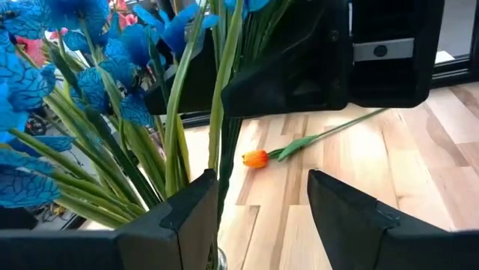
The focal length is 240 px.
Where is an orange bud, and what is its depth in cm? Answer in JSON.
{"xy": [255, 157], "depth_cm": 42.1}
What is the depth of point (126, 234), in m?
0.036
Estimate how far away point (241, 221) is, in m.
0.347
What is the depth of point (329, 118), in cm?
49.6
